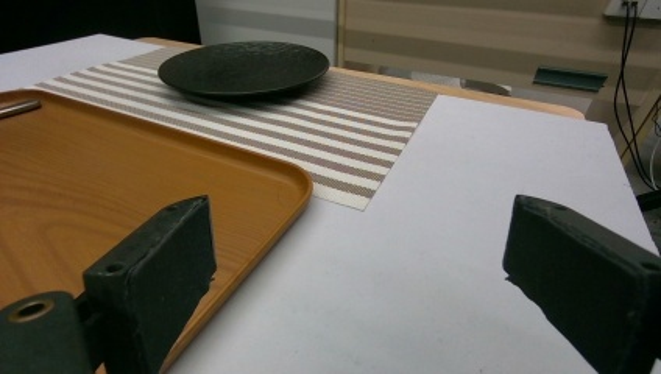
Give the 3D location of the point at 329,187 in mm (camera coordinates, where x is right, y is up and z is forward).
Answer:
(0, -1, 255)

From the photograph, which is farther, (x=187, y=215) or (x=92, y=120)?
(x=92, y=120)

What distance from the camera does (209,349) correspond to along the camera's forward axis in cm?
15.4

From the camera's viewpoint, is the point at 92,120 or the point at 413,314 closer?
the point at 413,314

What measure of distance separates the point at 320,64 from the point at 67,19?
1113 mm

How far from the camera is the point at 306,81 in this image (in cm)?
37.2

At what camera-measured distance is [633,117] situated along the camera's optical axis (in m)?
1.171

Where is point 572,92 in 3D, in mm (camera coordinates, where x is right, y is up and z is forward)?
(884, 342, 1223)

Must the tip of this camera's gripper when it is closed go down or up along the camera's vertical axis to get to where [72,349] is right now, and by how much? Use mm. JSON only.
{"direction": "down", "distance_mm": 16}

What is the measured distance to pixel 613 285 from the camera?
6.3cm

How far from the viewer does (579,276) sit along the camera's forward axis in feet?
0.232

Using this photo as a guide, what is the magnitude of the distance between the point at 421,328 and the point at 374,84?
0.335 metres

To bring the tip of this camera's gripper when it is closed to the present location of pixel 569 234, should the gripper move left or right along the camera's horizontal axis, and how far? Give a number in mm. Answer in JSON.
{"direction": "right", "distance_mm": 43}

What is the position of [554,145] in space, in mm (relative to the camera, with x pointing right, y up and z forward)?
(210, 38, 315)

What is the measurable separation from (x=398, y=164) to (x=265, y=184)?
0.111 meters

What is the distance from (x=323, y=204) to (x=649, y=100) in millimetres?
1430

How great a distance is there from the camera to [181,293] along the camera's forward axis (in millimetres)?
75

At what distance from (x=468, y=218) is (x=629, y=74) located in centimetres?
132.3

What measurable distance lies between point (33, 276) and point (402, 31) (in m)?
1.437

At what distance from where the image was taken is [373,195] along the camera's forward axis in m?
0.249

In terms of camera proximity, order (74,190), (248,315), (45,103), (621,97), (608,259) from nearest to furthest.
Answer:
1. (608,259)
2. (248,315)
3. (74,190)
4. (45,103)
5. (621,97)

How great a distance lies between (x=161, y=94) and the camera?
39.6cm

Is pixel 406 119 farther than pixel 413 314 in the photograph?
Yes

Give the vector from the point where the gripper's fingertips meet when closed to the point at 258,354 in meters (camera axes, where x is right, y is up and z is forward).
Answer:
(-0.041, -0.069, 0.040)

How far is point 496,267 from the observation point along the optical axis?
197 mm

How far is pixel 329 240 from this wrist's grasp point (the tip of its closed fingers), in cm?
10.3

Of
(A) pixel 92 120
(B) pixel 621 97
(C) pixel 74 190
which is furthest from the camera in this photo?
(B) pixel 621 97
